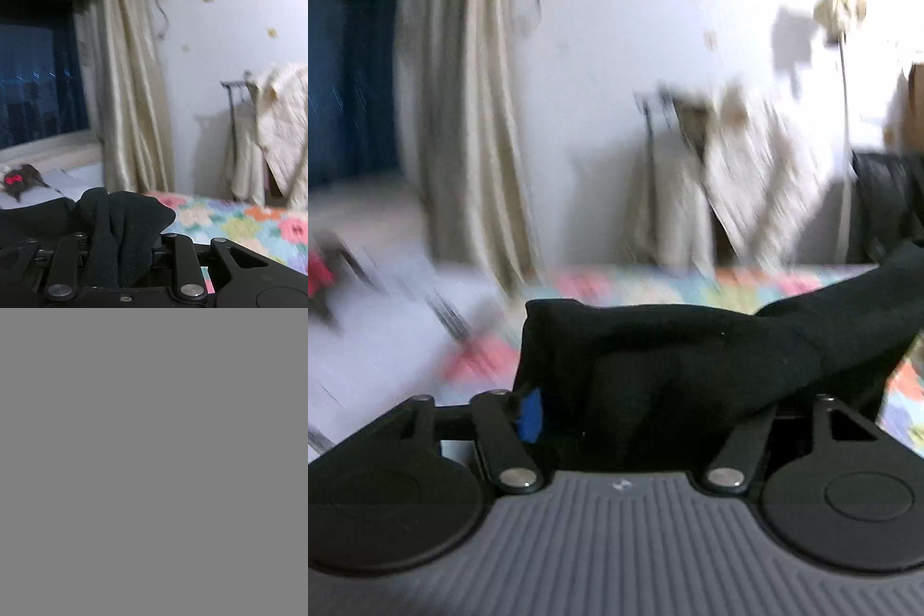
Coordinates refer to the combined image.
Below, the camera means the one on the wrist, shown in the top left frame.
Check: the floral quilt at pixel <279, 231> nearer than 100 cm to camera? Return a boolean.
true

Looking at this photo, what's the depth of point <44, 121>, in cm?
109.9 cm

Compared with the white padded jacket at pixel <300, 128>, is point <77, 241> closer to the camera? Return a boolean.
true

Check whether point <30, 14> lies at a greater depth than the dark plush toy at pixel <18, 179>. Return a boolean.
true

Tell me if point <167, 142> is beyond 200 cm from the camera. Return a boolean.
false

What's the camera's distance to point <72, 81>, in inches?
49.0 in

